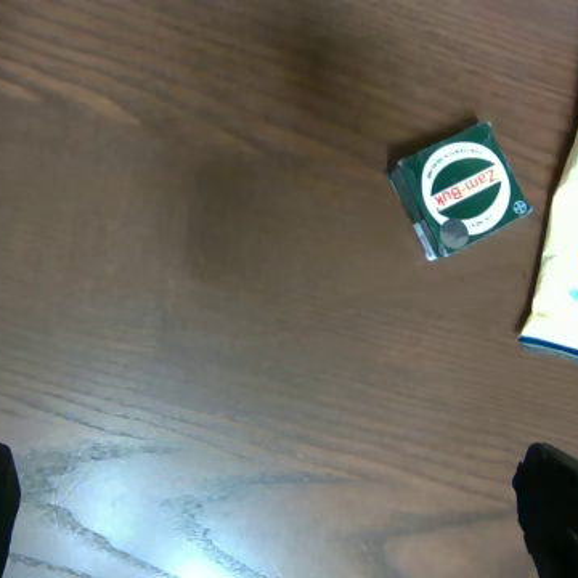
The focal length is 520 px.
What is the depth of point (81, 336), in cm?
29.9
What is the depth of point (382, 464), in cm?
31.3
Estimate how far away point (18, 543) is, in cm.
28.8
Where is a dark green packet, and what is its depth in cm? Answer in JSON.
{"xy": [456, 185], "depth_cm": 30.2}
